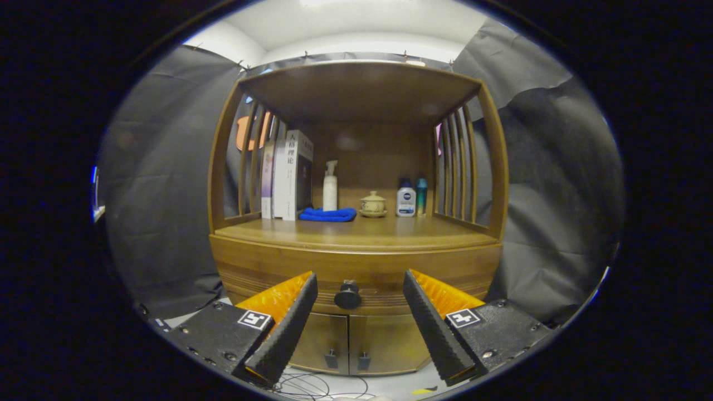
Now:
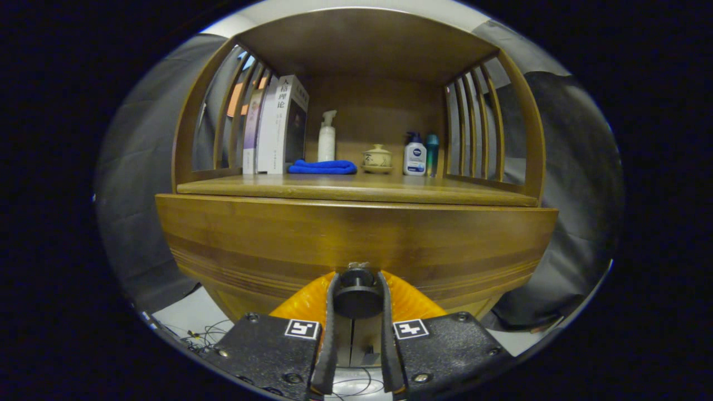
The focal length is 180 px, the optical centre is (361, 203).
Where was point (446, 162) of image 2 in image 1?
[434, 201]
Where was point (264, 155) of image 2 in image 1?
[279, 204]
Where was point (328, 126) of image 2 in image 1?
[331, 175]
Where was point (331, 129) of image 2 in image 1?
[334, 178]
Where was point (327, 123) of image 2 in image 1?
[330, 173]
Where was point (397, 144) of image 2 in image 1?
[390, 189]
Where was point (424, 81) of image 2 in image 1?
[414, 124]
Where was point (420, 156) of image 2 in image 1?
[410, 199]
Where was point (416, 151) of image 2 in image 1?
[407, 195]
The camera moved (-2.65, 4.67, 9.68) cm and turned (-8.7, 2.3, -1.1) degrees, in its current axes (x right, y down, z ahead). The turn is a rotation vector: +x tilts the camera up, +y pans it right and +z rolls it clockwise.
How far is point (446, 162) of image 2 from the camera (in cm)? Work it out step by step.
Match in image 1: (434, 201)
Lens distortion: too large to triangulate
Depth ~ 47.8 cm
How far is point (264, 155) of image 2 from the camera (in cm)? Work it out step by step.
Match in image 1: (279, 204)
Lens distortion: too large to triangulate
Depth ~ 32.2 cm
